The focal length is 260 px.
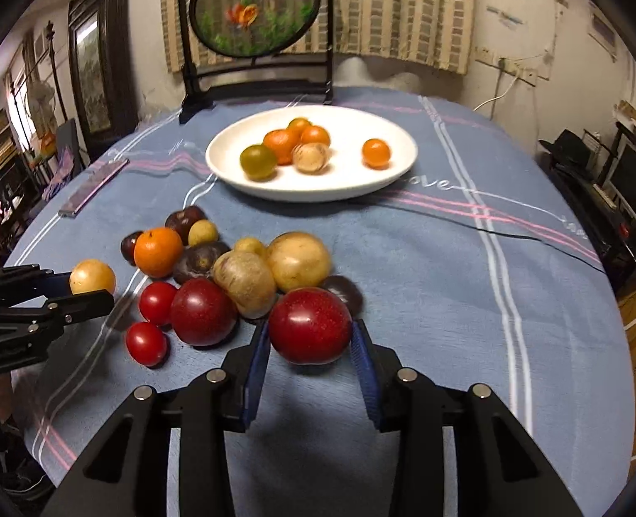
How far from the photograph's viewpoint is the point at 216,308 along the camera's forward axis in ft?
0.436

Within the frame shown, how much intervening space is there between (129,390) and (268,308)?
0.117m

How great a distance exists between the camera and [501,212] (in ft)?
0.747

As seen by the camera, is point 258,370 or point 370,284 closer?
point 258,370

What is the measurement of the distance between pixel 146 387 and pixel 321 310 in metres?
0.076

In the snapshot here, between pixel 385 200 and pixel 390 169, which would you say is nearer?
pixel 385 200

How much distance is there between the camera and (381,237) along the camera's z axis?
0.208 m

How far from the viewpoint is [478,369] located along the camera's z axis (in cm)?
13.1

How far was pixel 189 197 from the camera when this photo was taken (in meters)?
0.251

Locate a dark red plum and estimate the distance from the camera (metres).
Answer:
[310,326], 0.104 metres

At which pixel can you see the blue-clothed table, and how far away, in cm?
[441,282], 17.8 cm

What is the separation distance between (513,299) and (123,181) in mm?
508

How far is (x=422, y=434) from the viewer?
49 mm

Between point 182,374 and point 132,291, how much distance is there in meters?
0.095

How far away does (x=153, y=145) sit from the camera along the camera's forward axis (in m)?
0.384

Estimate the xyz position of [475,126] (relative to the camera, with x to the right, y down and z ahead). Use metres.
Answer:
(0.330, -0.275, 0.405)

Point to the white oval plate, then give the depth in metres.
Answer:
(349, 186), 0.205 metres

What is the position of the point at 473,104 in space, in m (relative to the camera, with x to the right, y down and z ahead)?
(0.699, -0.693, 0.833)

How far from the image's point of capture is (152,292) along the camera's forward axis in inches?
5.68

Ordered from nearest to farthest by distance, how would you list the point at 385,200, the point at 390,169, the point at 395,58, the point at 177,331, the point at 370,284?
the point at 177,331 < the point at 370,284 < the point at 385,200 < the point at 390,169 < the point at 395,58
